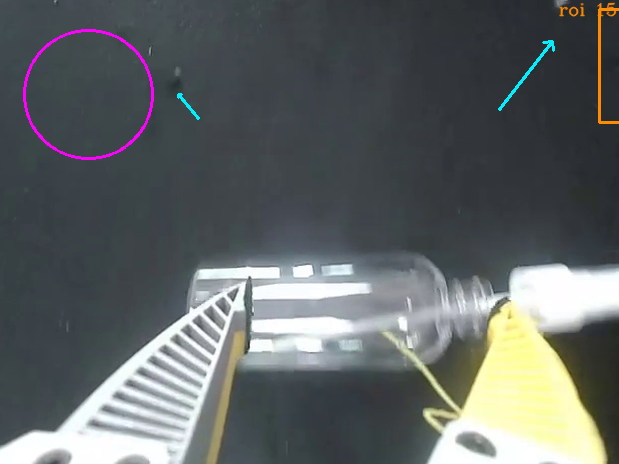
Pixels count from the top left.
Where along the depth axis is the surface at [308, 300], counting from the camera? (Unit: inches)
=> 7.6 inches.
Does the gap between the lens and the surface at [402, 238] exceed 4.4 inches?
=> Yep.
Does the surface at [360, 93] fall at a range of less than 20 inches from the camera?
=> Yep.
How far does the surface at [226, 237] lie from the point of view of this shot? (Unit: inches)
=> 8.3 inches.
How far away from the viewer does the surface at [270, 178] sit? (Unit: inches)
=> 8.5 inches.
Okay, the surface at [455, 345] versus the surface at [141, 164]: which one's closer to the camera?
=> The surface at [455, 345].
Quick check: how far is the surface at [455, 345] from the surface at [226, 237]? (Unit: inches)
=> 4.2 inches.
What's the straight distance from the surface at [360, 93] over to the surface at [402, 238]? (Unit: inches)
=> 2.9 inches.
